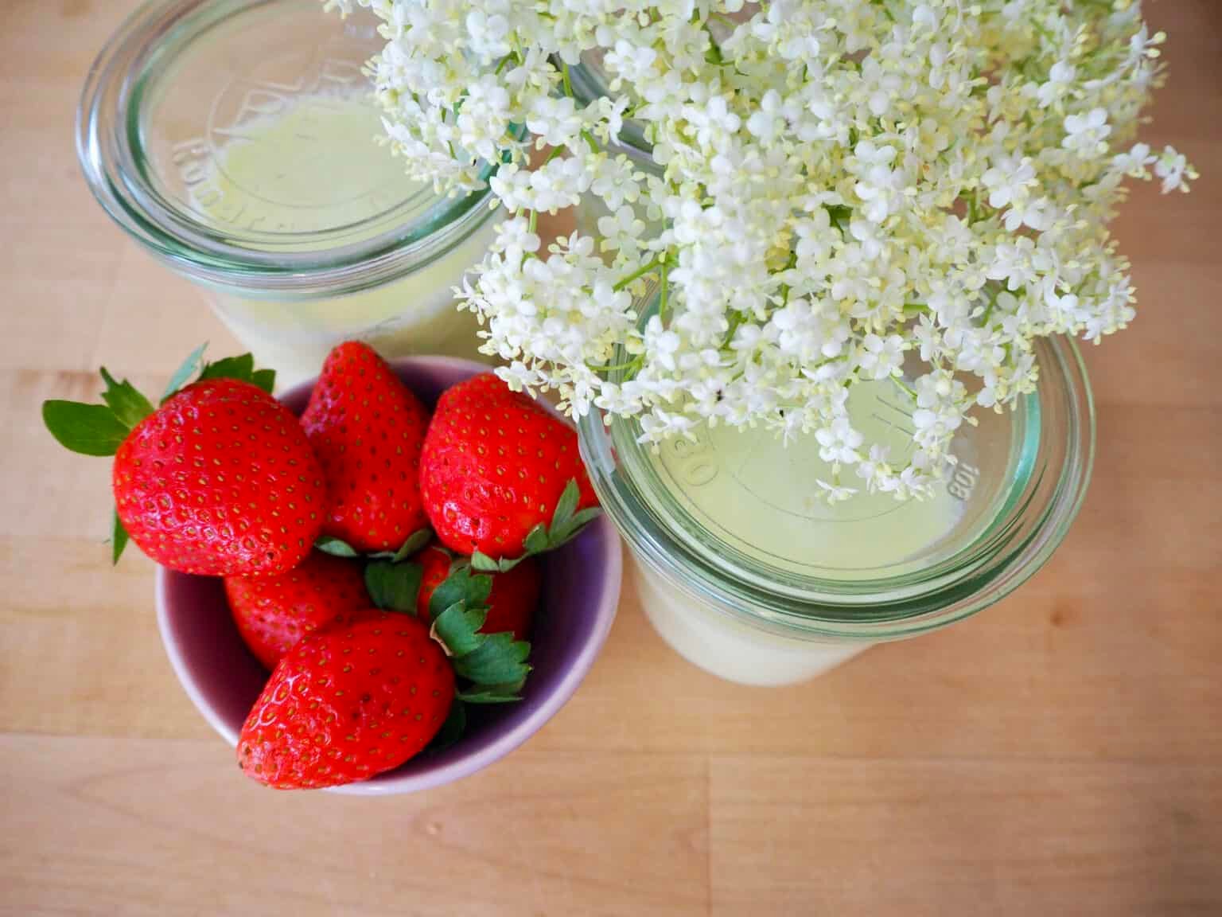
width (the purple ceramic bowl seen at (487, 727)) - 9.8 centimeters
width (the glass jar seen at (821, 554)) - 9.5 centimeters
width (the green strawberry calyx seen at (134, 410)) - 4.5 centimeters
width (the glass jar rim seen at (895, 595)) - 8.6 centimeters
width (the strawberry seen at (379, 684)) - 3.1 centimeters
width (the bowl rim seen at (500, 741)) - 9.3 centimeters
